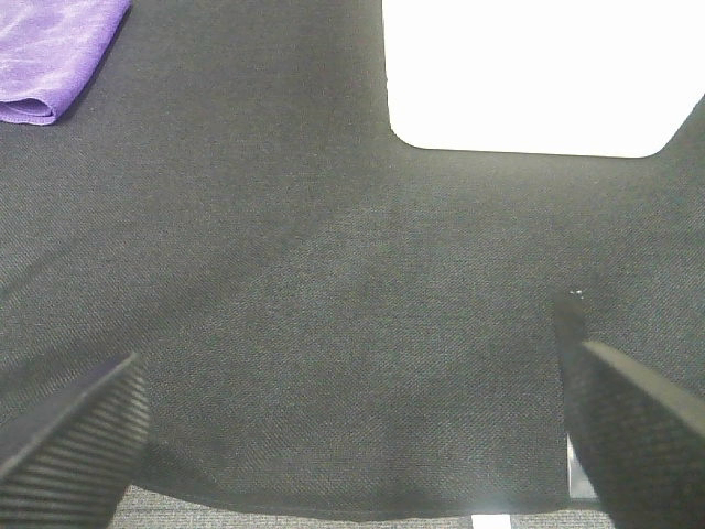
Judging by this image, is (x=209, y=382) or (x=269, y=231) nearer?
(x=209, y=382)

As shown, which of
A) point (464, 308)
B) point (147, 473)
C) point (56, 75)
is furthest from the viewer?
point (56, 75)

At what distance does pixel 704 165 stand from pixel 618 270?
0.411ft

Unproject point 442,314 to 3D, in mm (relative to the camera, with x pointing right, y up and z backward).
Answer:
(59, -45, -361)

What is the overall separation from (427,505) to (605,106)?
0.923ft

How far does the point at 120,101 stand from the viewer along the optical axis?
47.3cm

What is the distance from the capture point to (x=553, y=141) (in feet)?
1.374

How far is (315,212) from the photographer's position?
16.07 inches

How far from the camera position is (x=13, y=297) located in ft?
1.222

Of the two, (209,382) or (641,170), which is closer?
(209,382)

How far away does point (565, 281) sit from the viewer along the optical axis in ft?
1.225

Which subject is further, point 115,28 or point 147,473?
point 115,28

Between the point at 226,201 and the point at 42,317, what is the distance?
0.472 ft

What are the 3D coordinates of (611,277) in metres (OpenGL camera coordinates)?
(0.174, -0.021, -0.374)

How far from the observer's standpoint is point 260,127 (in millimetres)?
456

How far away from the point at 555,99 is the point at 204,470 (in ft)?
1.059

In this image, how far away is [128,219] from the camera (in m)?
0.406

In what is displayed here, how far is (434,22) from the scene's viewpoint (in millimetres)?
330

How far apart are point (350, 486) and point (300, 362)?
78mm

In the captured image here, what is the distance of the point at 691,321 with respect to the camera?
352mm

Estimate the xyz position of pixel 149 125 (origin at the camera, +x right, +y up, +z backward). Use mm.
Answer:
(-168, 100, -458)

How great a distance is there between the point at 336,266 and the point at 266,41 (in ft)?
0.831

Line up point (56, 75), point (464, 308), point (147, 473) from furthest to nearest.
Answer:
point (56, 75) → point (464, 308) → point (147, 473)
